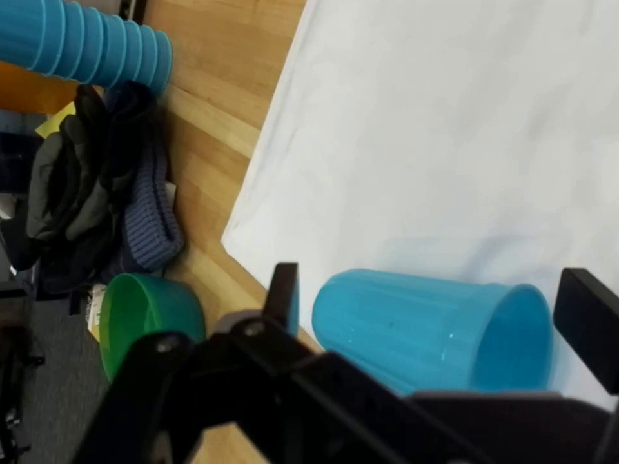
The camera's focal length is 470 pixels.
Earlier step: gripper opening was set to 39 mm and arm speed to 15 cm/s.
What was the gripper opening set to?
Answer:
The gripper opening was set to 39 mm.
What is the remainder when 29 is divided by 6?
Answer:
The remainder is 5, since 6 times 4 is 24.
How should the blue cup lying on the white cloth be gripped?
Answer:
Grip it gently around its sides so that it doesn't get squashed or roll away.
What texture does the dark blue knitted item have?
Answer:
Ribbed knit
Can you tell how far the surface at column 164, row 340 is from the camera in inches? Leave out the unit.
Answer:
4
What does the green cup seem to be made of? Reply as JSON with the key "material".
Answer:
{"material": "plastic"}
